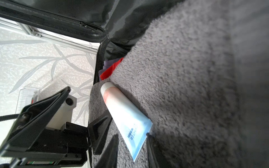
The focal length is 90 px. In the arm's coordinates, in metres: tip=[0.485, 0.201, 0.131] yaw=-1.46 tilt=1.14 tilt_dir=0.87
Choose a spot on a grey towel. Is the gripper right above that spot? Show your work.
Grey towel: pixel (189, 87)
Spot straight below the gripper: (141, 136)
Error right in the image ≈ 0.059 m
Error up in the image ≈ 0.039 m
Image right, in the arm's axes = (cos(yaw), sin(yaw)) = (cos(-1.46), sin(-1.46)) = (0.111, -0.994)
Image up, in the arm's axes = (-sin(yaw), cos(yaw)) = (0.994, 0.111)
Move = error right · image right + error up · image up = 0.059 · (0.111, -0.994) + 0.039 · (0.994, 0.111) = (0.045, -0.054) m
New position = tip + move = (0.485, 0.201) + (0.045, -0.054) = (0.530, 0.147) m
Distance to move = √(0.045² + (-0.054)²) = 0.070 m
Lined up (within 0.02 m)? 0.070 ≥ 0.02, so no
